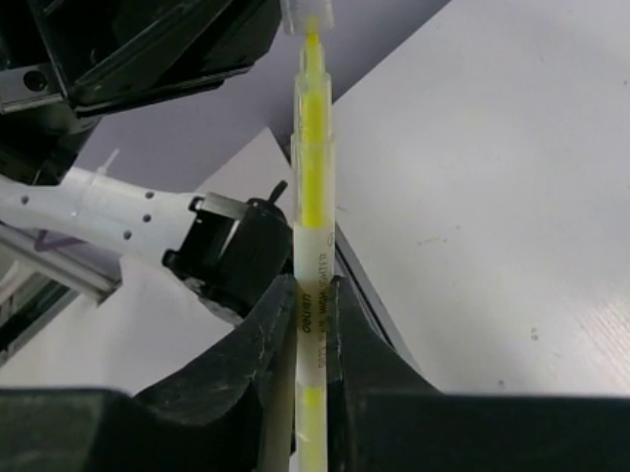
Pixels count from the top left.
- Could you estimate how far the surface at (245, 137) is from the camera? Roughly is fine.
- 29 inches
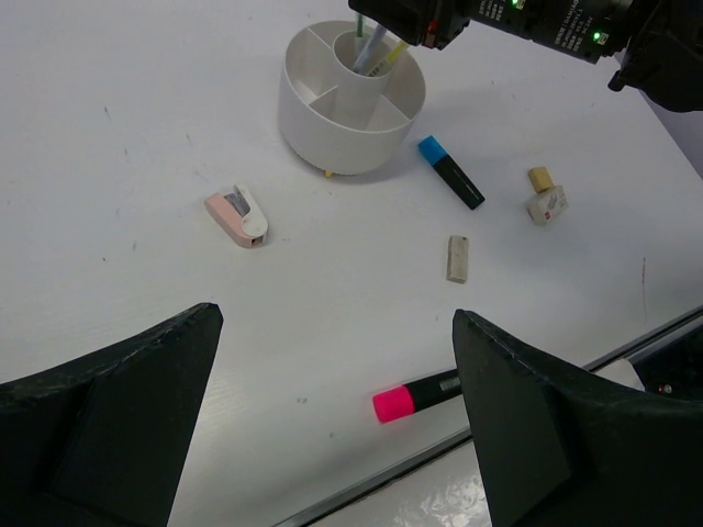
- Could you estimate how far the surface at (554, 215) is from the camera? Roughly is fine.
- 21 inches
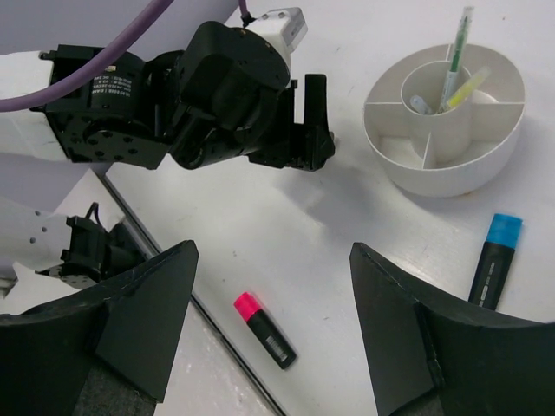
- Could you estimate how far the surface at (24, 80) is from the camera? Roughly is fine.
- 9 inches
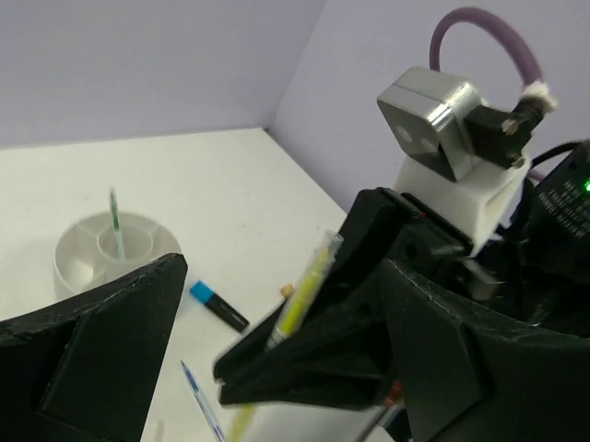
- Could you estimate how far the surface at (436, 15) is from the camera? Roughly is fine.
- 27 inches
